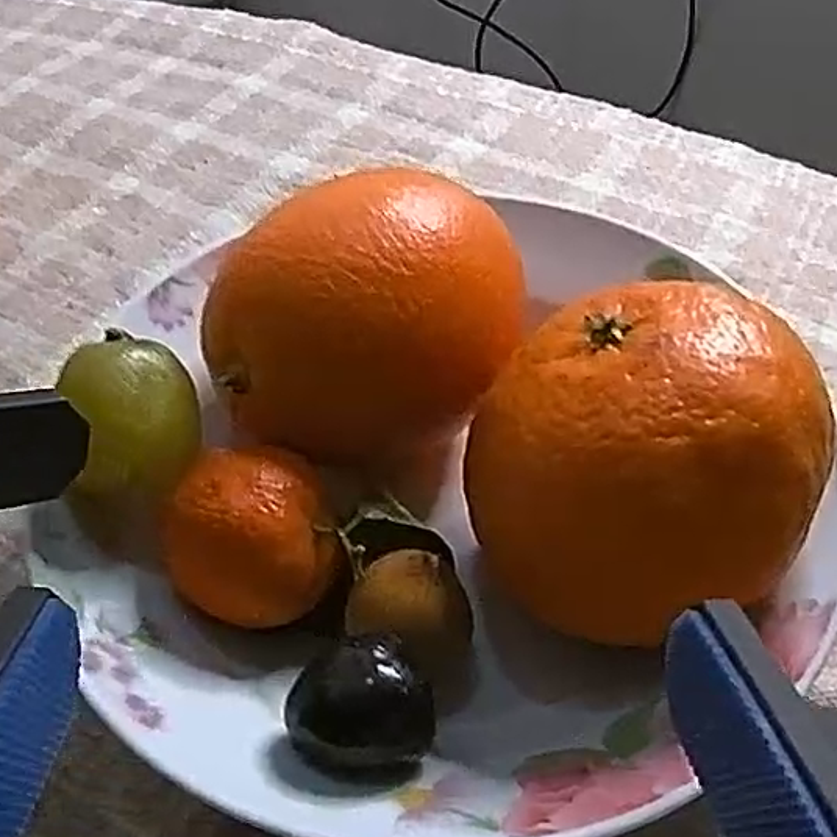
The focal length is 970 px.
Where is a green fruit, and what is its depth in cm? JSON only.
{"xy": [135, 408], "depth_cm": 18.8}
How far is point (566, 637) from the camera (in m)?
0.19
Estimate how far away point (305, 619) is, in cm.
19.1
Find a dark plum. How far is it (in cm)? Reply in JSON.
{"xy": [359, 705], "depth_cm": 15.8}
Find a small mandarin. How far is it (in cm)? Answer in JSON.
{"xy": [249, 536], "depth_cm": 18.1}
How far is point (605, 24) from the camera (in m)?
0.62
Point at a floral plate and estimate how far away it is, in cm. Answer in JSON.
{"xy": [578, 801], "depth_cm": 14.8}
